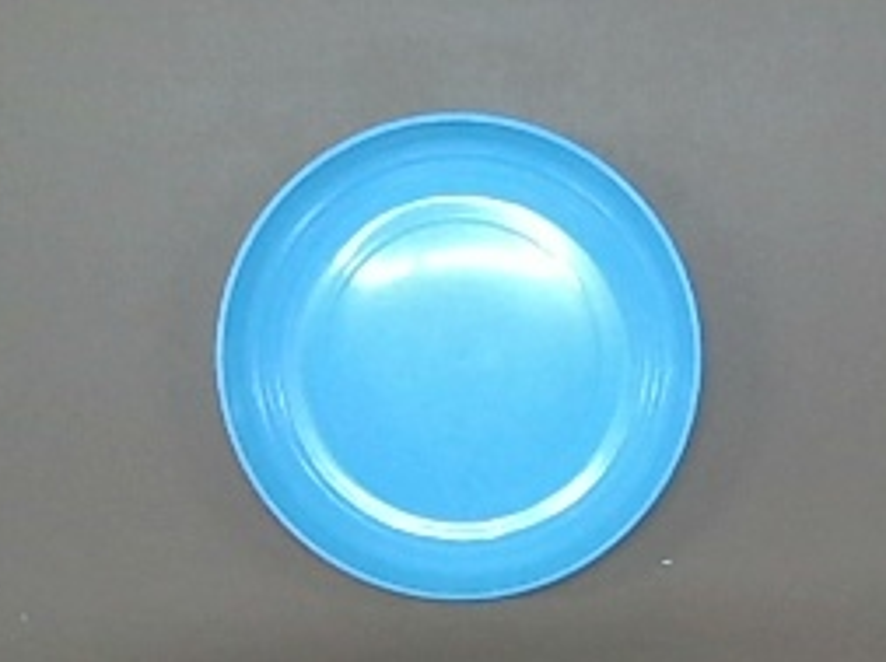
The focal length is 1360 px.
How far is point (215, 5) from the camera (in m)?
0.56
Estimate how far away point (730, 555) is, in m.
0.59
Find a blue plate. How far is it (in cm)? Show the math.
Pixel: (460, 316)
Edge pixels: (218, 357), (698, 357)
Apparent span = 698 - 218 = 480 px
Physical span ≈ 19.6 cm
Depth = focal length × physical span / apparent span = 1360 × 19.6 / 480 = 55.5 cm
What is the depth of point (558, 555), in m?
0.57
